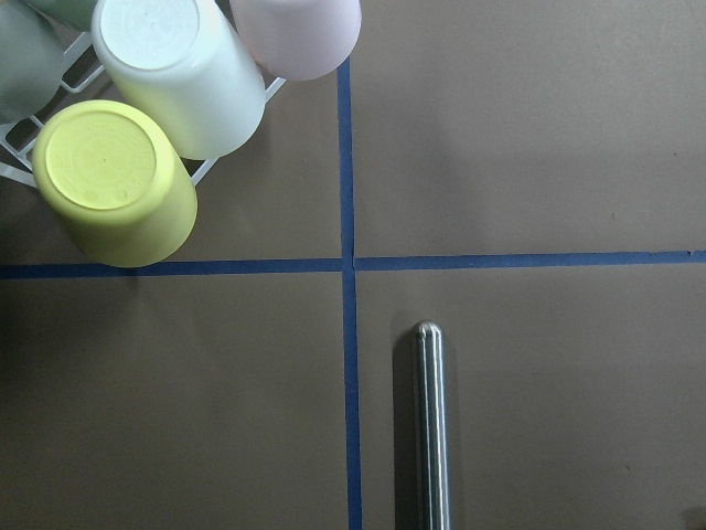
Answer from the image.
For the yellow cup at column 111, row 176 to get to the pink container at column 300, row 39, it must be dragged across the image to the right.
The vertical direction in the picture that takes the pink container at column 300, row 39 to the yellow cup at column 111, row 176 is down.
